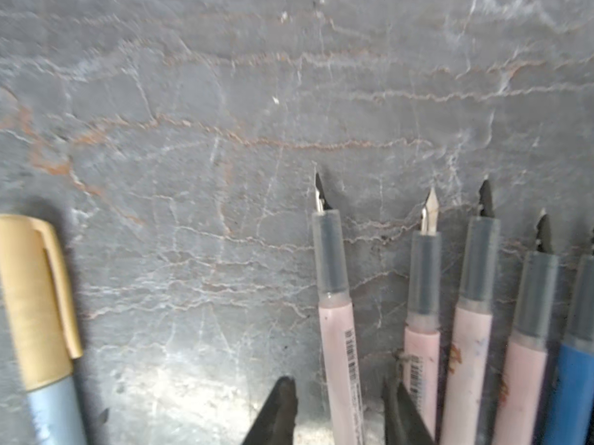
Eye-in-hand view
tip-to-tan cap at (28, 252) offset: left 10.7 centimetres, then up 2.2 centimetres, then forward 3.7 centimetres
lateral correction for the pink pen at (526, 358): right
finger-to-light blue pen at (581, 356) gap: 8.5 centimetres
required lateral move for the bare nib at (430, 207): right
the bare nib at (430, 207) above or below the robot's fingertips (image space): above
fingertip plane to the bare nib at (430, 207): 4.4 centimetres
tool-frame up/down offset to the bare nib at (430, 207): up 3.4 centimetres
